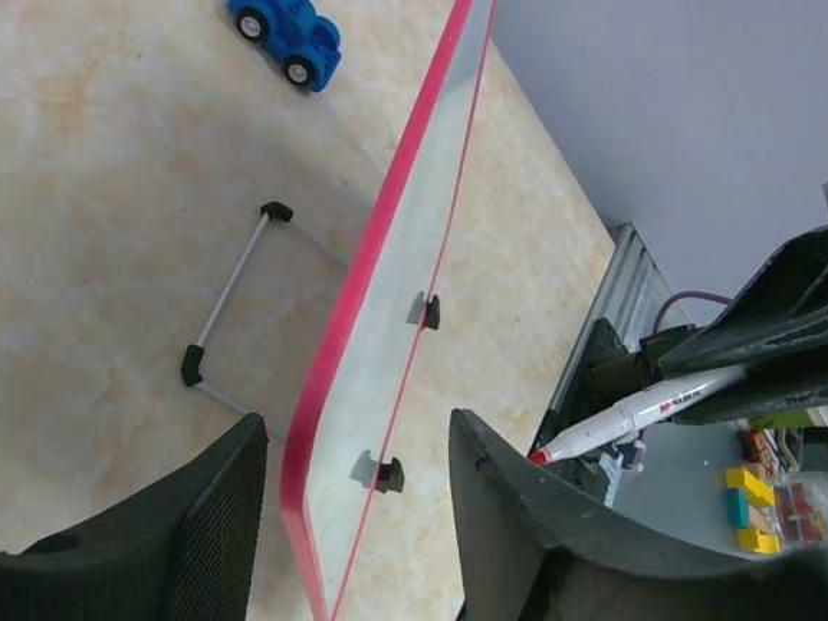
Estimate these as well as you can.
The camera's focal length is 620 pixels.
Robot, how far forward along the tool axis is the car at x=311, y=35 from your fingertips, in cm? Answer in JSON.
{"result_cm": 42.6}

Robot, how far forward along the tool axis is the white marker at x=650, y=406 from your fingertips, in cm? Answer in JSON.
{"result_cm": 2.3}

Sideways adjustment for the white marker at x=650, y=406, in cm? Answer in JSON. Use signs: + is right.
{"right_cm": 8.7}

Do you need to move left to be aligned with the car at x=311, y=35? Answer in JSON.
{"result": true}

